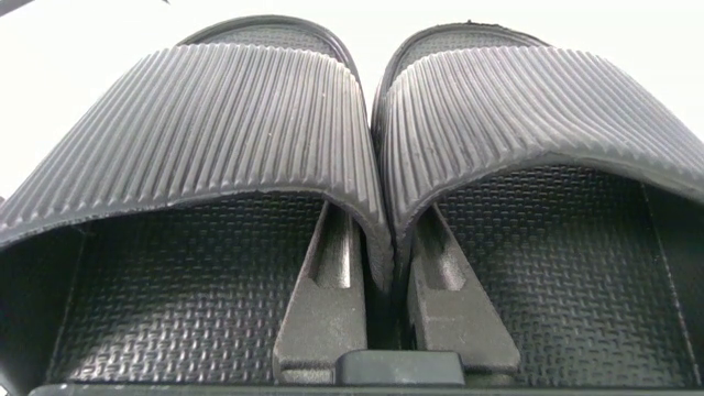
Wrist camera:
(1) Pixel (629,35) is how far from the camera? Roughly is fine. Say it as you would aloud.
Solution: thirty-six centimetres
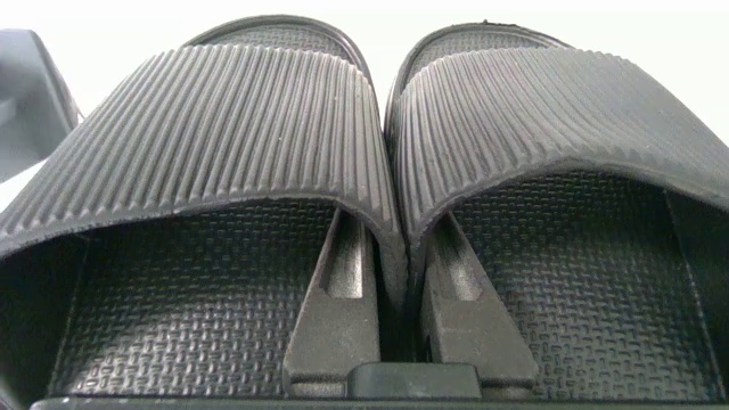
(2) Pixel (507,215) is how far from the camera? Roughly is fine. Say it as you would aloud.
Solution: ten centimetres
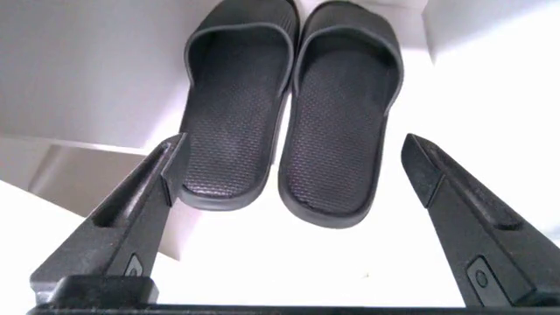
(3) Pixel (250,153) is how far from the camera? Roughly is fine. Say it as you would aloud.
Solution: nineteen centimetres
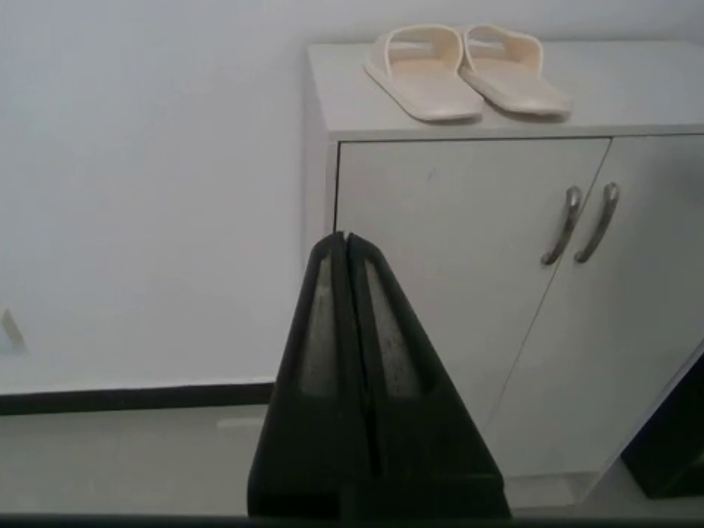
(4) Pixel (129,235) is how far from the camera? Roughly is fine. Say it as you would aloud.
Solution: sixty-nine centimetres
